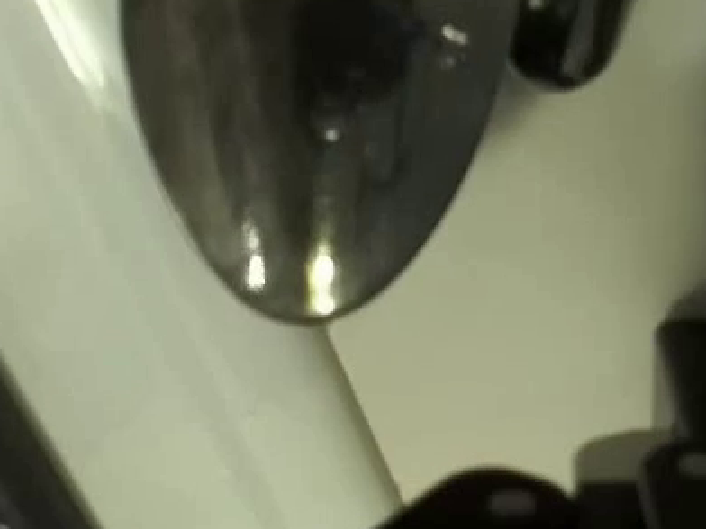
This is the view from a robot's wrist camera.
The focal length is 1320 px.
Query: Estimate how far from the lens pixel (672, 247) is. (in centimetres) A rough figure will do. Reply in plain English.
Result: From the viewpoint of this photo, pixel (672, 247) is 16 cm away.
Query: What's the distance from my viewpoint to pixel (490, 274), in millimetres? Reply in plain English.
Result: The camera sees pixel (490, 274) at a depth of 166 mm.
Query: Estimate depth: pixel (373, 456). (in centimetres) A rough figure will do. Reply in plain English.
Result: The z-distance from the camera to pixel (373, 456) is 18 cm.
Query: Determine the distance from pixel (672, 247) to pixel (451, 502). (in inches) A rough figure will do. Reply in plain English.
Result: A string stretched from pixel (672, 247) to pixel (451, 502) would measure 2 in.
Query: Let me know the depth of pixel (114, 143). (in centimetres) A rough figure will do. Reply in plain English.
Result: Relative to the camera, pixel (114, 143) sits at a depth of 17 cm.
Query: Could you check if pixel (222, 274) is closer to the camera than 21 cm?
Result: yes
